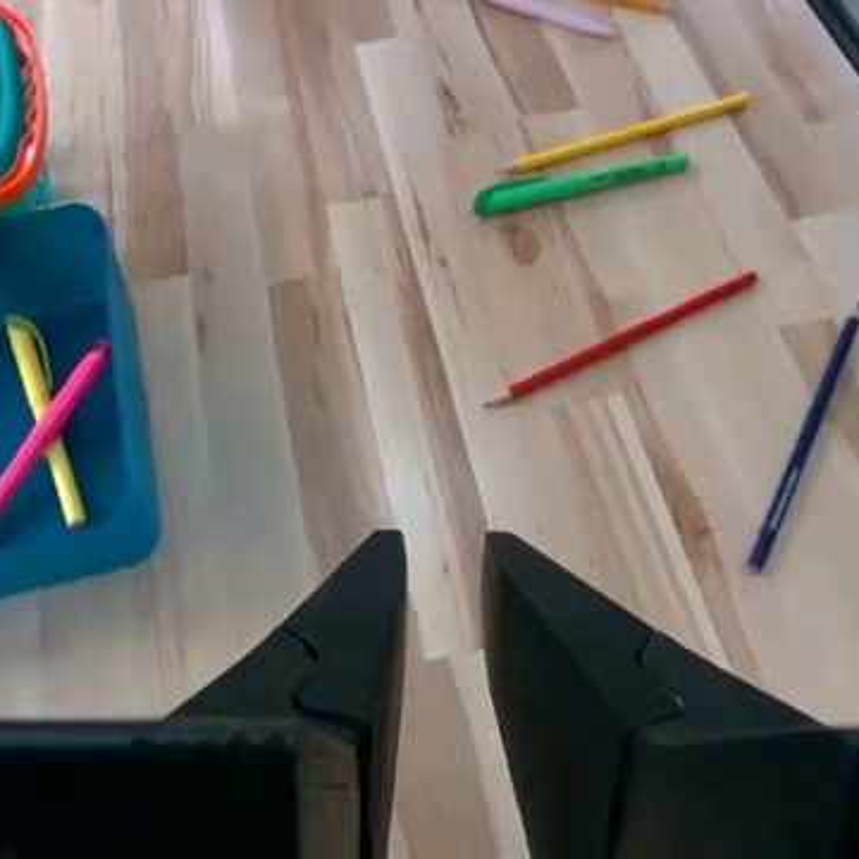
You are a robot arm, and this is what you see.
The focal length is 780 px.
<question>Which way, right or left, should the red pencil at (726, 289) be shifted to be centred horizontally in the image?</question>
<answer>left</answer>
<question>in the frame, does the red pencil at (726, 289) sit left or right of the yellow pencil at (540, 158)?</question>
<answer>right</answer>
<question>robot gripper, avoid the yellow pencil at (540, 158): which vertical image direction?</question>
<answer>down</answer>
